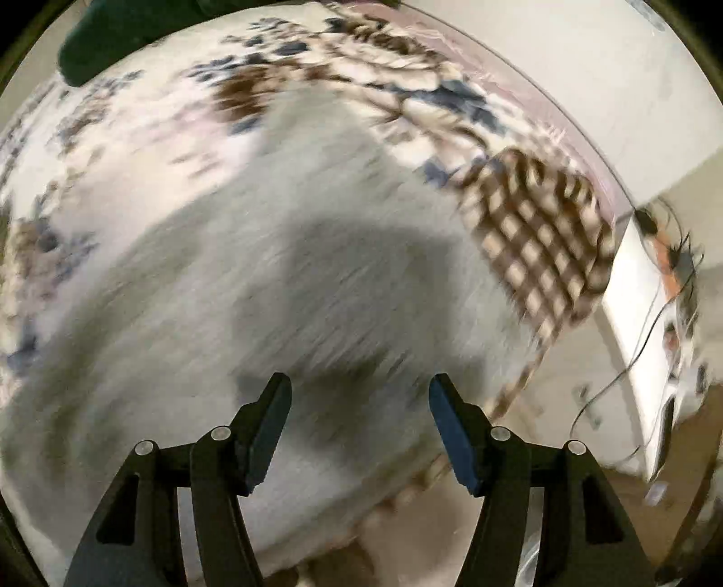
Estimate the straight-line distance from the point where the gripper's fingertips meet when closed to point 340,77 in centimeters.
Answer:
19.6

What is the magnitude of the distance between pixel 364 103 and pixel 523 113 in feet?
0.455

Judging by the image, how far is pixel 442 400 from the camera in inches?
3.57

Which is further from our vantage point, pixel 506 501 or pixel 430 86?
pixel 430 86

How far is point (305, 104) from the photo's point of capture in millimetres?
133

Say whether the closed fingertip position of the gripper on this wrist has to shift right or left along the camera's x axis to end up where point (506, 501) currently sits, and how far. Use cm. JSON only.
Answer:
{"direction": "right", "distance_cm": 3.1}

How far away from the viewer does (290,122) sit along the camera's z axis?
0.419 ft

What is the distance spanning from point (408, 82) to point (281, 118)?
0.319 feet

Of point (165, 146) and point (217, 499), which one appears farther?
point (165, 146)

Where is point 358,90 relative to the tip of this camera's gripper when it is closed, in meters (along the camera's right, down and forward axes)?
(-0.003, -0.176, 0.011)

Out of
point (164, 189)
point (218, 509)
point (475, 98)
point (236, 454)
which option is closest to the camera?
point (218, 509)

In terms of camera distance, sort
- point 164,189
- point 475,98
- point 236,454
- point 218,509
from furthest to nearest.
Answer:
point 475,98 > point 164,189 > point 236,454 > point 218,509

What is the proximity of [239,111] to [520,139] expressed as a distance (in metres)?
0.191

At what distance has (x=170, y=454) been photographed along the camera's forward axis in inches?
2.37

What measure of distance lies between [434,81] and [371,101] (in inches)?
2.52

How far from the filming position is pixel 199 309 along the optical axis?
0.101 m

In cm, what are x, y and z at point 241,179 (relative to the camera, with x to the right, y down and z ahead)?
(-5.9, -6.2, 11.6)

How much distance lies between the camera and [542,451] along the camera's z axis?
62 millimetres

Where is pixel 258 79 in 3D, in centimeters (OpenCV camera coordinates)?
(-7.2, -15.9, 13.5)

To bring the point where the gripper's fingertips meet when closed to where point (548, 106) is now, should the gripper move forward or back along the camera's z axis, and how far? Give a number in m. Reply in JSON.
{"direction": "forward", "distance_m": 0.042}

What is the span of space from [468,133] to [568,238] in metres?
0.091

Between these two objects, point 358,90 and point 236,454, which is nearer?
point 236,454

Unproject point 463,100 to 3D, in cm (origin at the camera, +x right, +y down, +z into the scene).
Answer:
(7.4, -15.0, 15.1)

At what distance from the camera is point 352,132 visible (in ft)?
0.428

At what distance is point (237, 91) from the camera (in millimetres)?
131

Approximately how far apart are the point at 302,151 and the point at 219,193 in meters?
0.047

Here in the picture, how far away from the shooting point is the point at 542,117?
0.163 m
